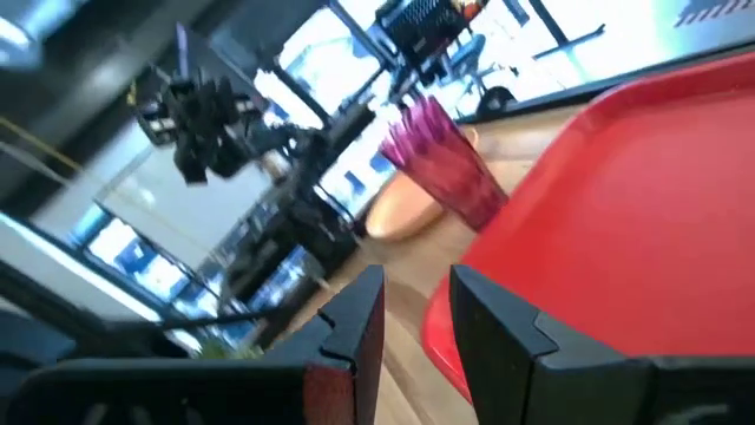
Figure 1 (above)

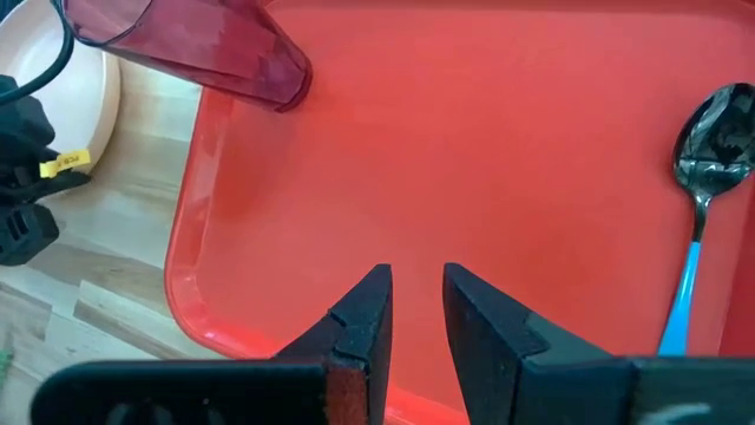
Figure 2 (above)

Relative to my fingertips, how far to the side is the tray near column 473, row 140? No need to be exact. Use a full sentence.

To line the gripper up with the tray near column 473, row 140, it needs to move 0.06 metres right.

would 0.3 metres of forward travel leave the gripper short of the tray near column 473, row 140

No.

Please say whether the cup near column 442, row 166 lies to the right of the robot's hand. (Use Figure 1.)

Yes.

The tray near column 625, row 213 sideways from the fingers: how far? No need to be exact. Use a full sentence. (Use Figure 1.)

With respect to the gripper tips, the lateral displacement of the tray near column 625, row 213 is 0.19 metres right.

